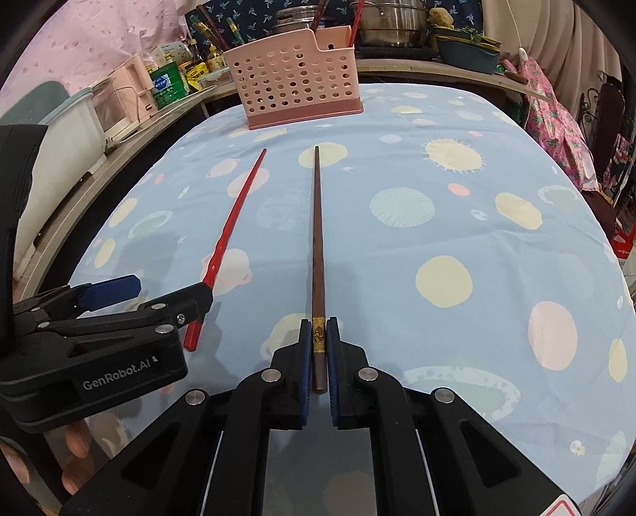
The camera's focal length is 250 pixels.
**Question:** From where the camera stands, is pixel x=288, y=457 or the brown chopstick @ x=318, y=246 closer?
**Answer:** pixel x=288, y=457

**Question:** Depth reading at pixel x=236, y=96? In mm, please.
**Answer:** 603 mm

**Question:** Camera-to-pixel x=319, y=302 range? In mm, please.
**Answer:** 136 mm

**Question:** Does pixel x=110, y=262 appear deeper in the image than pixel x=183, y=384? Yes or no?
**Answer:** yes

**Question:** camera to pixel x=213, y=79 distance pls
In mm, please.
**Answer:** 641 mm

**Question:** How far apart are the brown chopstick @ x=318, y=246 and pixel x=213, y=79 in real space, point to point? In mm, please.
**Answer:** 910 mm

